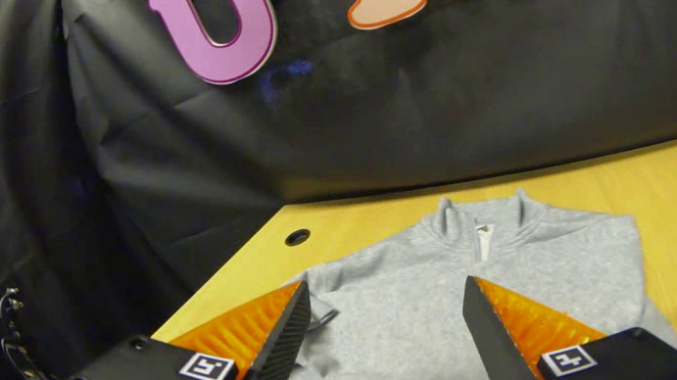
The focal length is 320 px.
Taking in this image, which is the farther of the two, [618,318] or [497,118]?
[497,118]

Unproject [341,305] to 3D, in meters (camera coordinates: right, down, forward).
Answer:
(0.000, 0.163, 0.370)

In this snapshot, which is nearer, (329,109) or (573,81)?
(573,81)

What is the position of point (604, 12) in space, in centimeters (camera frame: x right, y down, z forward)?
(38.2, -28.5, 26.0)

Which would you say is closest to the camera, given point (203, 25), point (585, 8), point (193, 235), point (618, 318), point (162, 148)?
point (618, 318)

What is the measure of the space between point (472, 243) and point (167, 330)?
1.685 feet

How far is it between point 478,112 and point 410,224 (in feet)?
0.74

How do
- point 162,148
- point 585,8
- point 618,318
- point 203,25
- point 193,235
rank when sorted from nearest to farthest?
point 618,318, point 585,8, point 203,25, point 162,148, point 193,235

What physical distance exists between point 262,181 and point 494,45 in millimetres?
523

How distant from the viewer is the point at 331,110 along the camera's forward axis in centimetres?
51.1

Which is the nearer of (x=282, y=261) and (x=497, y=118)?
(x=497, y=118)

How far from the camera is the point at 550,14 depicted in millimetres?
303

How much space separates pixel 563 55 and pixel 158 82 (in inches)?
28.54

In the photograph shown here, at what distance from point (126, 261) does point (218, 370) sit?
0.83 m

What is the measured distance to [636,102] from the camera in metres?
0.30

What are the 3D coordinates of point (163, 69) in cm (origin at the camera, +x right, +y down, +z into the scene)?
(-36.2, -25.5, 51.6)

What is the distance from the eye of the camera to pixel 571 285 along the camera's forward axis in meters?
0.25

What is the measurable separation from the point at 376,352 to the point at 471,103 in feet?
1.31

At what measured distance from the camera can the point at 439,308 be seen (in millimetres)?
317

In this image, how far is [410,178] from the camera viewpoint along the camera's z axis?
21.38 inches

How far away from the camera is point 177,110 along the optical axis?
55.2 cm

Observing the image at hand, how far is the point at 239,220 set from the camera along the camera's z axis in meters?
0.69

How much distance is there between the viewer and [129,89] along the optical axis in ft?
1.77
